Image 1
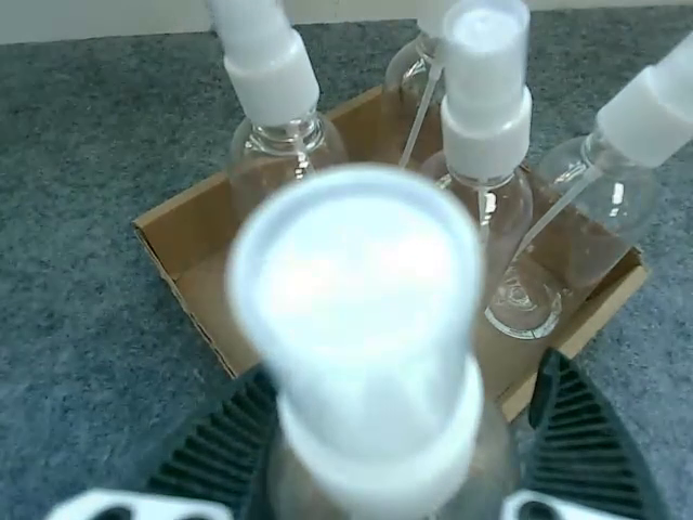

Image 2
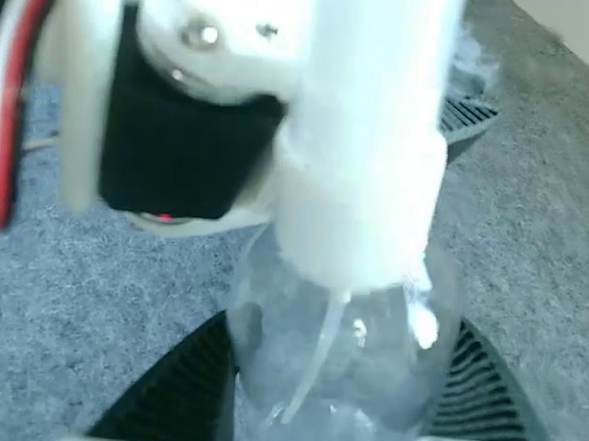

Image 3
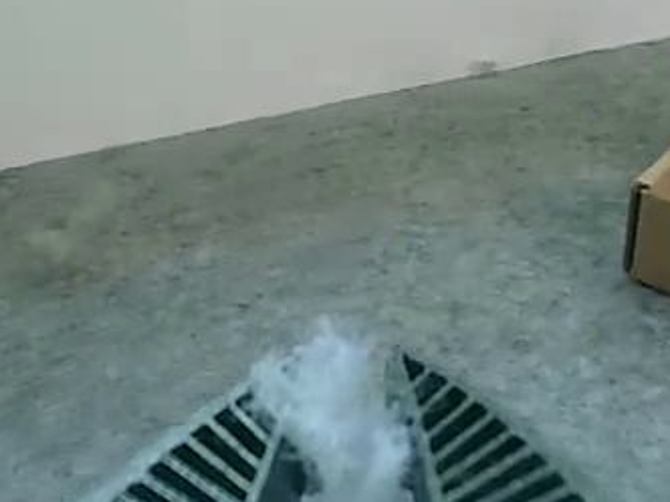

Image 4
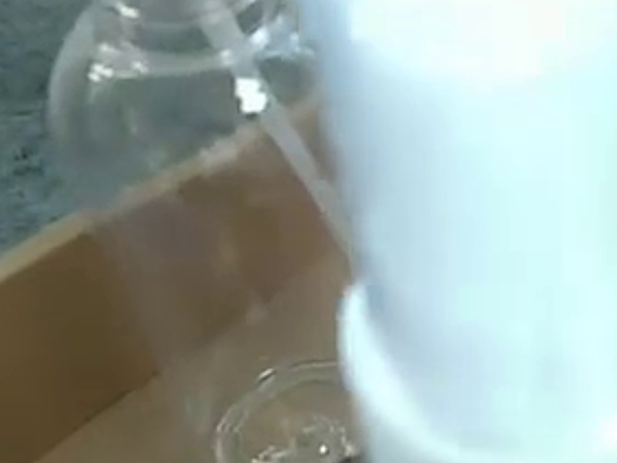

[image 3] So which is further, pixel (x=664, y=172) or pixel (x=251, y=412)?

pixel (x=664, y=172)

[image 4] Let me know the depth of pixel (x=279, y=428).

18.7 centimetres

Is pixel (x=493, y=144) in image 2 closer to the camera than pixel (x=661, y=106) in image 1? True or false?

false

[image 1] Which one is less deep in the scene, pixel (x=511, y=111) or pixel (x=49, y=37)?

pixel (x=511, y=111)

